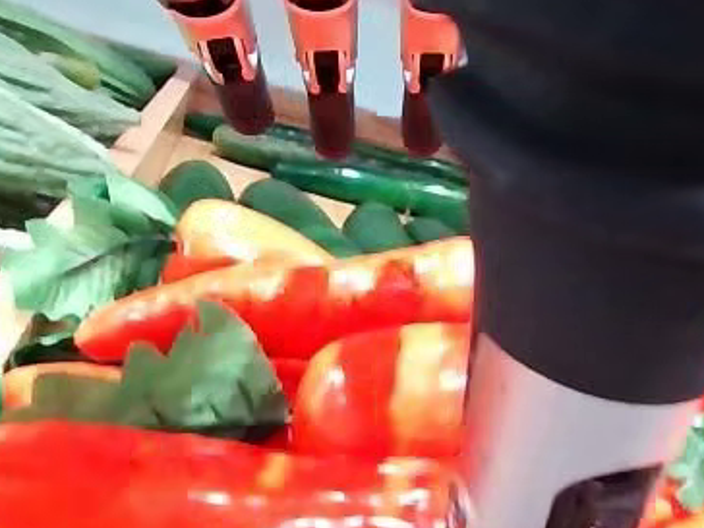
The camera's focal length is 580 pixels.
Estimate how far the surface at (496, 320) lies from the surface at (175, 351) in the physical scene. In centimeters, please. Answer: 11.0 cm
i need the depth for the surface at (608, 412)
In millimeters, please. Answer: 67 mm
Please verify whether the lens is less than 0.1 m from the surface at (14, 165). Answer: no
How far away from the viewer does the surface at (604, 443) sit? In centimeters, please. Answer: 7.0 cm
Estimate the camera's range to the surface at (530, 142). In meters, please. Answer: 0.056 m
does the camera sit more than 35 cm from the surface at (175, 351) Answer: no
